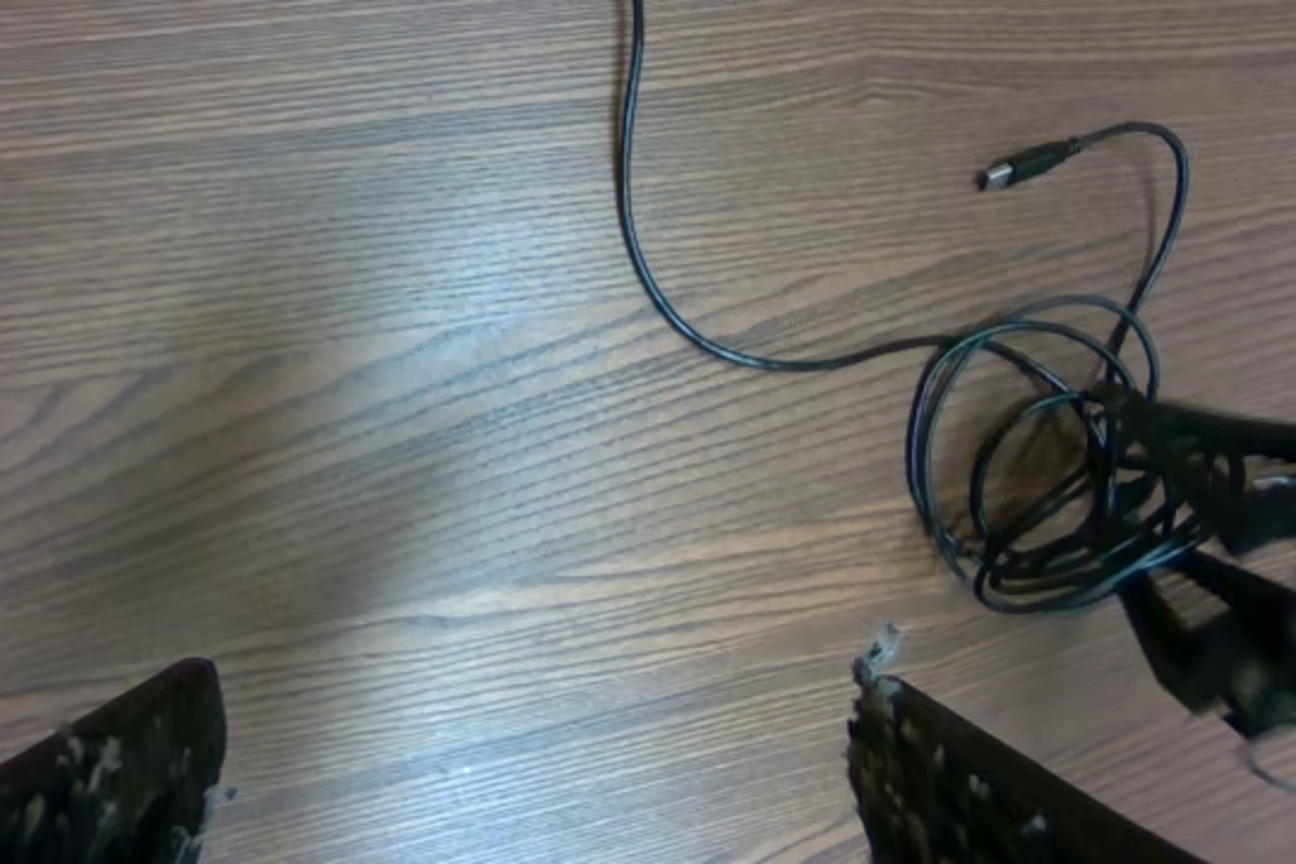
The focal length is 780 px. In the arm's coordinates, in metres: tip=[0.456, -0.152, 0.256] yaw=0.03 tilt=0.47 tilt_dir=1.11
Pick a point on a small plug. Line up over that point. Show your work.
Small plug: at (1045, 157)
Going straight down, the gripper lands at: (410, 480)
Error right in the image ≈ 0.320 m
Error up in the image ≈ 0.165 m
Image right, in the arm's axes = (cos(yaw), sin(yaw)) = (cos(0.03), sin(0.03)) = (1.000, 0.030)
Image up, in the arm's axes = (-sin(yaw), cos(yaw)) = (-0.030, 1.000)
Move = error right × image right + error up × image up = 0.320 × (1.000, 0.030) + 0.165 × (-0.030, 1.000) = (0.315, 0.175) m
Target = tip + move = (0.456, -0.152) + (0.315, 0.175) = (0.771, 0.023) m
Distance to move = √(0.315² + 0.175²) = 0.360 m
Lined up before moving (within 0.02 m)? 0.360 ≥ 0.02, so no
